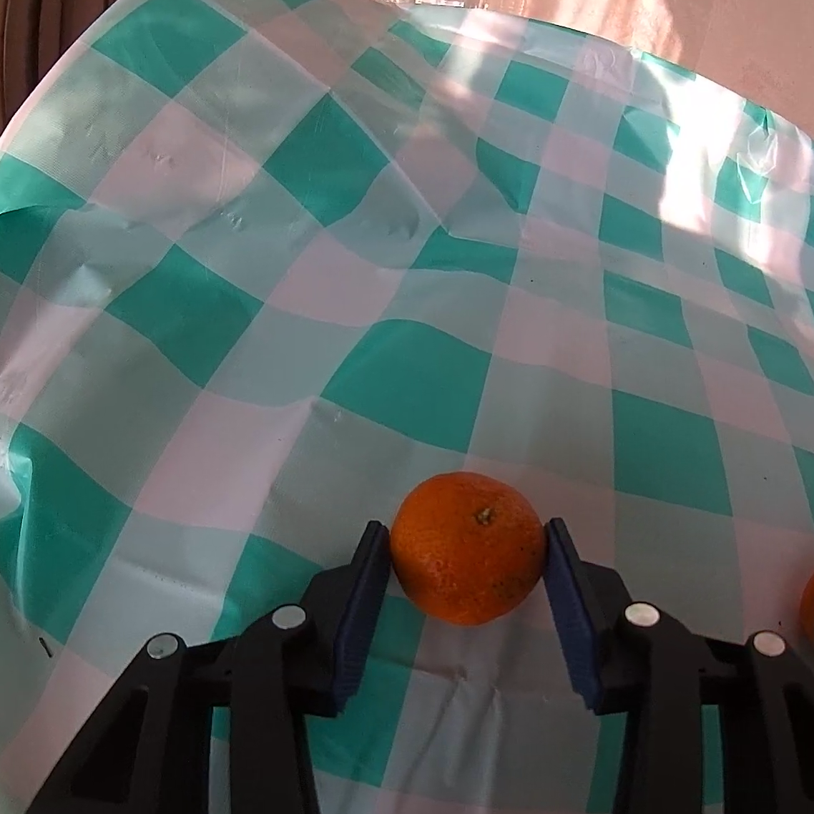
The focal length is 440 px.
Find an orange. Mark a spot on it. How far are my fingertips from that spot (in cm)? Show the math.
Where the fingertips would meet: pixel (466, 539), depth ≈ 13.1 cm
Orange: pixel (467, 537), depth ≈ 10.2 cm
Forward = object depth − fingertip depth = 10.2 − 13.1 = -2.9 cm
Right of the fingertips ≈ 0.0 cm
Down from the fingertips ≈ -0.8 cm
Total distance = √(forward² + right² + down²) = √((-2.9)² + 0.0² + (-0.8)²) = 3.0 cm
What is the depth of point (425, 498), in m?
0.11
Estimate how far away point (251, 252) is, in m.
0.18
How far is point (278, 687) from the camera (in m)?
0.06
